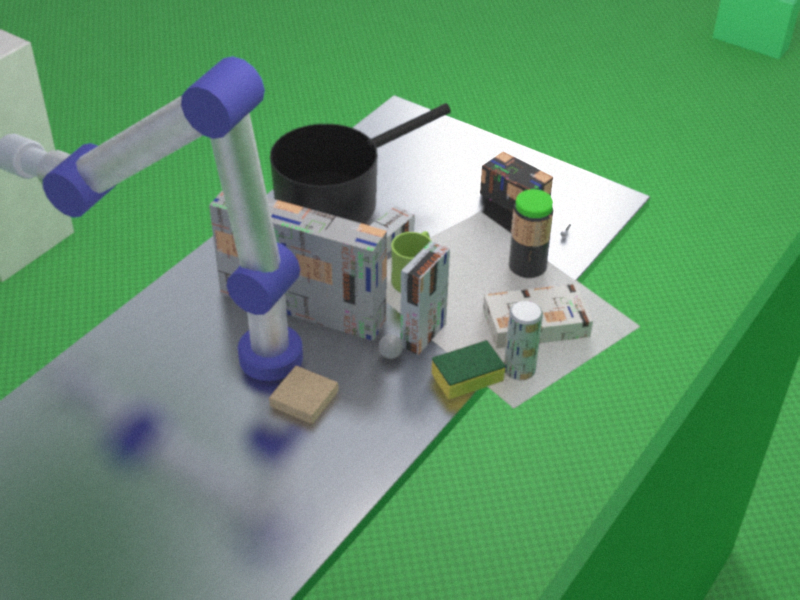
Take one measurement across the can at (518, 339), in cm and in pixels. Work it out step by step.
True size ~ 5.2 cm
Opposite edges: (506, 338), (539, 342)
Size in pixels = sqrt((539 - 506)**2 + (342 - 338)**2) = 33 px
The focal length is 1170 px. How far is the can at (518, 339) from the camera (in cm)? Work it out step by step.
Distance = focal length * true size / size in pixels = 1170 * 5.2 / 33 = 184.4 cm
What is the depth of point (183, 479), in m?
1.756
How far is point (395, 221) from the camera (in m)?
2.149
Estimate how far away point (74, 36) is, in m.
4.409
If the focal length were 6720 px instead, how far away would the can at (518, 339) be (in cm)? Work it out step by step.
Distance = focal length * true size / size in pixels = 6720 * 5.2 / 33 = 1058.9 cm
